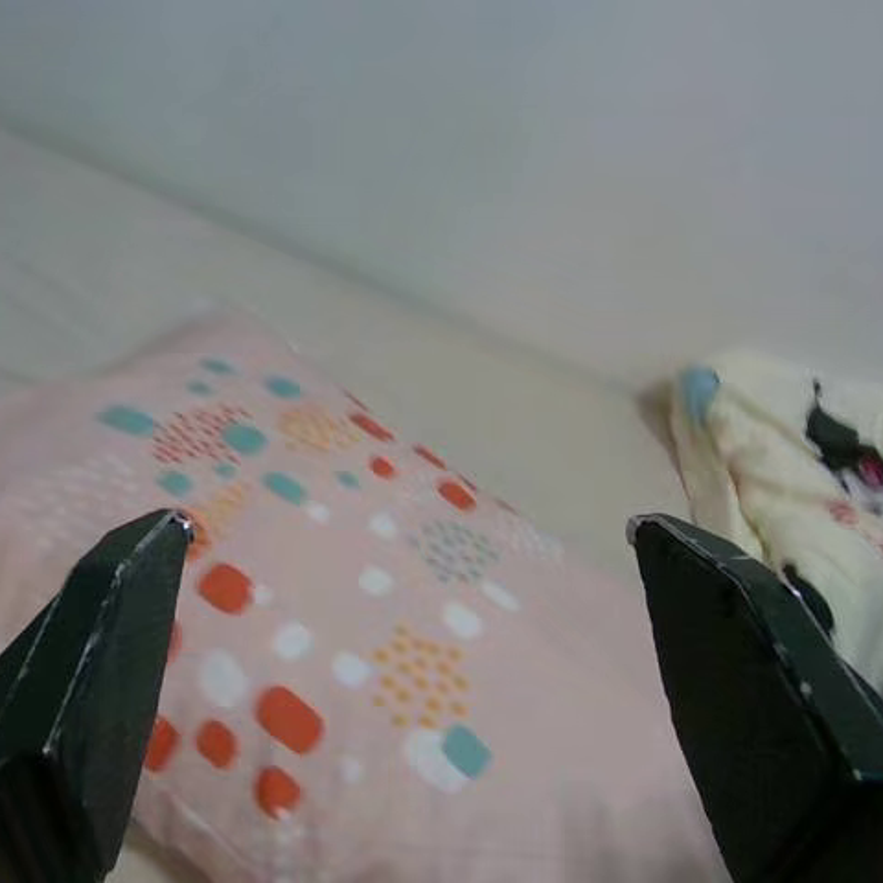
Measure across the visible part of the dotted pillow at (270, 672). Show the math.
Physical size ≈ 30.6 cm
Edges: (158, 843), (420, 445)
Apparent size = √((420 - 158)² + (843 - 445)²) = 476 px
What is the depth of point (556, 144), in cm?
88.1
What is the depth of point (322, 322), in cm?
88.7
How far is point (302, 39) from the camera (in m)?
0.843
